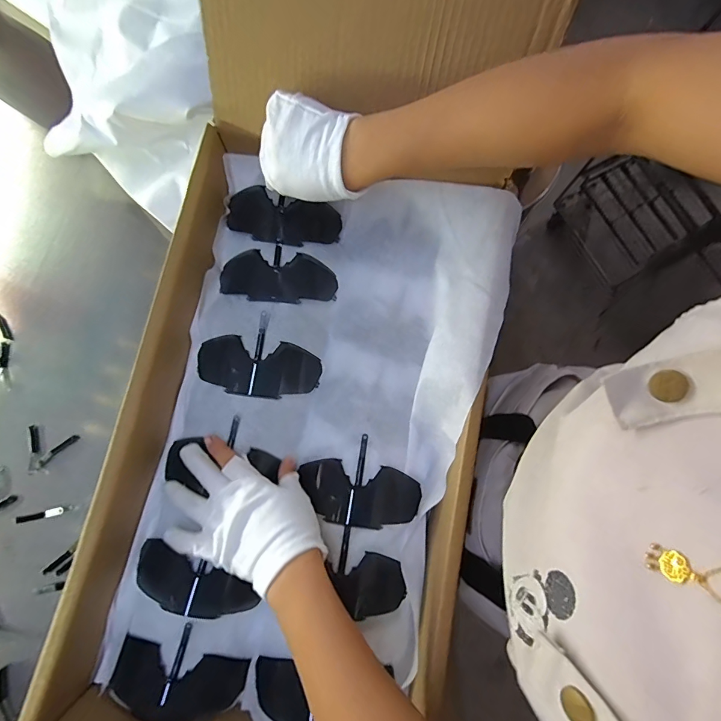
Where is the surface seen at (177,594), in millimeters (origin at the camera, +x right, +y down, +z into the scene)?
(-177, 227, 394)

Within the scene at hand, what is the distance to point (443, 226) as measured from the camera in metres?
0.462

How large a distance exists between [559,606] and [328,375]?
1.020ft

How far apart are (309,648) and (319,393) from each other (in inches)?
9.41

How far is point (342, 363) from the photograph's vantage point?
1.502 ft

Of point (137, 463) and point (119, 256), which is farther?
point (119, 256)

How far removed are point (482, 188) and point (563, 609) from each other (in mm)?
387

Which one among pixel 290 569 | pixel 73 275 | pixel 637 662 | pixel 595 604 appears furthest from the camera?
pixel 73 275

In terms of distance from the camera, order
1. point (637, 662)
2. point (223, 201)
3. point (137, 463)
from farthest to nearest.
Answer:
point (223, 201), point (137, 463), point (637, 662)

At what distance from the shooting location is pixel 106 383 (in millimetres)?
958

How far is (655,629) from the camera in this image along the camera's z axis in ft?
0.556

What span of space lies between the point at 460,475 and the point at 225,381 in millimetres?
257

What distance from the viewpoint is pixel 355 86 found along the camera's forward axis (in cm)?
39.0

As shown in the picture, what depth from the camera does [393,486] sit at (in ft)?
1.382

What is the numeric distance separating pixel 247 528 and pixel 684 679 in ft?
0.994

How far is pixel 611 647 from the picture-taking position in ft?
0.585

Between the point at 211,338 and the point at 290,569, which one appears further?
the point at 211,338

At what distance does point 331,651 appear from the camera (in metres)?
0.292

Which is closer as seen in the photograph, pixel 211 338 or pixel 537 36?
pixel 537 36

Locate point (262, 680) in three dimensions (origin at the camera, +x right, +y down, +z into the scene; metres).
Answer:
(-0.097, 0.316, 0.402)

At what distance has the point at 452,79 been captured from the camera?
38.0cm

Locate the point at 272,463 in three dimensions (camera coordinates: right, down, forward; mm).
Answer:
(-91, 107, 423)

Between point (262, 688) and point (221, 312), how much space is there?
0.384 m
